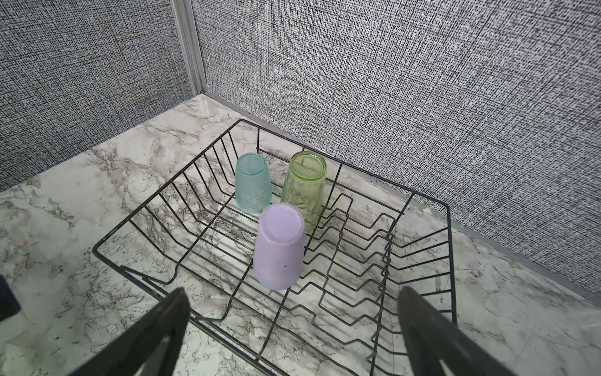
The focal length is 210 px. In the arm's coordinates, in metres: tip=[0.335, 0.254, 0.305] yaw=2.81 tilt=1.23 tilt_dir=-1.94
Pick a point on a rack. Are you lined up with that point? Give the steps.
Rack: pixel (324, 326)
Spot straight below the gripper: (268, 364)
Error right in the image ≈ 0.087 m
Error up in the image ≈ 0.044 m
Image right, in the arm's axes = (cos(yaw), sin(yaw)) = (cos(2.81), sin(2.81)) = (-0.946, 0.326)
Image up, in the arm's axes = (-sin(yaw), cos(yaw)) = (-0.326, -0.946)
Move = error right × image right + error up × image up = 0.087 × (-0.946, 0.326) + 0.044 × (-0.326, -0.946) = (-0.097, -0.013) m
Goal = tip + move = (0.335, 0.254) + (-0.097, -0.013) = (0.238, 0.241) m
Distance to move = √((-0.097)² + (-0.013)²) = 0.098 m
Lined up (within 0.02 m)? 0.098 ≥ 0.02, so no
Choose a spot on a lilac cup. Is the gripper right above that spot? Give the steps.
Lilac cup: pixel (280, 235)
Spot straight below the gripper: (268, 364)
Error right in the image ≈ 0.003 m
Error up in the image ≈ 0.105 m
Image right, in the arm's axes = (cos(yaw), sin(yaw)) = (cos(2.81), sin(2.81)) = (-0.946, 0.326)
Image up, in the arm's axes = (-sin(yaw), cos(yaw)) = (-0.326, -0.946)
Move = error right × image right + error up × image up = 0.003 × (-0.946, 0.326) + 0.105 × (-0.326, -0.946) = (-0.037, -0.098) m
Goal = tip + move = (0.335, 0.254) + (-0.037, -0.098) = (0.298, 0.156) m
Distance to move = √((-0.037)² + (-0.098)²) = 0.105 m
Lined up (within 0.02 m)? 0.105 ≥ 0.02, so no
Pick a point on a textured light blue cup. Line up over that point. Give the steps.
Textured light blue cup: pixel (253, 179)
Spot straight below the gripper: (268, 364)
Error right in the image ≈ -0.044 m
Error up in the image ≈ 0.230 m
Image right, in the arm's axes = (cos(yaw), sin(yaw)) = (cos(2.81), sin(2.81)) = (-0.946, 0.326)
Image up, in the arm's axes = (-sin(yaw), cos(yaw)) = (-0.326, -0.946)
Move = error right × image right + error up × image up = -0.044 × (-0.946, 0.326) + 0.230 × (-0.326, -0.946) = (-0.033, -0.232) m
Goal = tip + move = (0.335, 0.254) + (-0.033, -0.232) = (0.302, 0.022) m
Distance to move = √((-0.033)² + (-0.232)²) = 0.234 m
Already lined up (within 0.02 m)? 0.234 ≥ 0.02, so no
